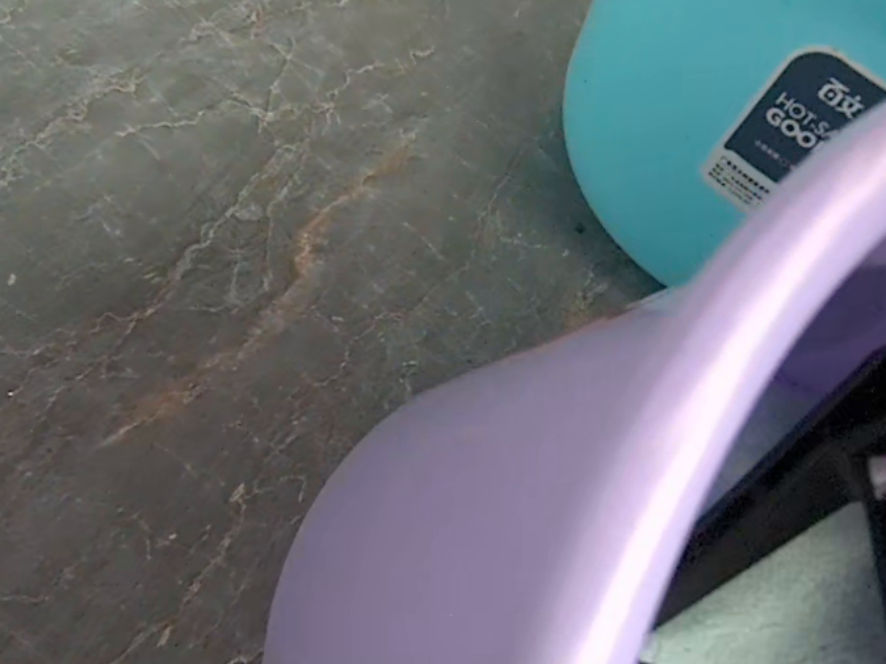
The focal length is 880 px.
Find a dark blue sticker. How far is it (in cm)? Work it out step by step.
Location: (818, 92)
Endpoints: (711, 181), (855, 67)
Size in the image = √((855 - 711)² + (181 - 67)²) = 184 px
Real size ≈ 6.1 cm
Depth = focal length × real size / size in the image = 880 × 6.1 / 184 = 29.2 cm
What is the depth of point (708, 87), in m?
0.30
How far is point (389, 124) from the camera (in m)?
0.38
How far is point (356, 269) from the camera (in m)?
0.34
